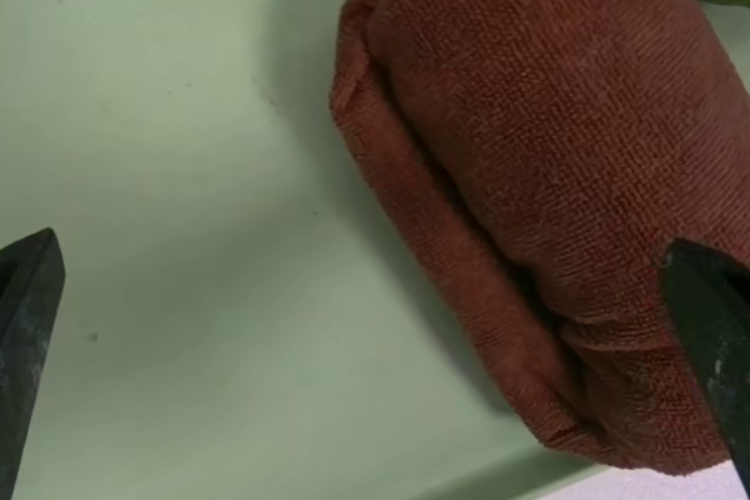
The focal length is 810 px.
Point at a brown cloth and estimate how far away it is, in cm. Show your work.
Pixel: (572, 192)
Edge pixels: (433, 282), (742, 84)
Span in the image = √((742 − 433)² + (282 − 84)²) = 367 px
Actual span ≈ 7.6 cm
Distance = focal length × actual span / span in the image = 810 × 7.6 / 367 = 16.8 cm
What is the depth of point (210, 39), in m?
0.21
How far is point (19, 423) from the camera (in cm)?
10.0
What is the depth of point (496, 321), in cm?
19.2
